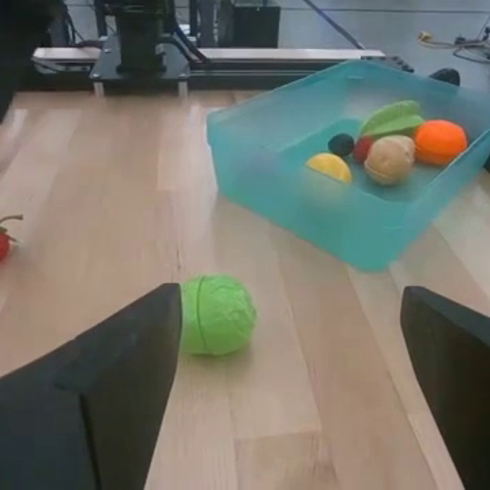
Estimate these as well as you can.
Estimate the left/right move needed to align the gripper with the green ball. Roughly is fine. Left by 0.03 m.
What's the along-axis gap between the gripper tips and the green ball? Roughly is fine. 0.12 m.
